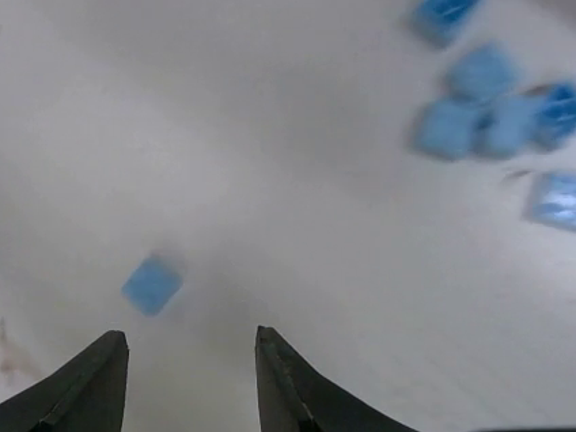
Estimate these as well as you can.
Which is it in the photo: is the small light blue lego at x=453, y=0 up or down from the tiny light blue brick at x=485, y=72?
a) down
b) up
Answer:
b) up
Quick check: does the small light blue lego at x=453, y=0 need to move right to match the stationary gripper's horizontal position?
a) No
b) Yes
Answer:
a) No
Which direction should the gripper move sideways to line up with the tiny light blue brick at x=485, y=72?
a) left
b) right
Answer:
b) right
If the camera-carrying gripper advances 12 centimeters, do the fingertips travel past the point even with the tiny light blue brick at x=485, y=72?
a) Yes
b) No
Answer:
a) Yes
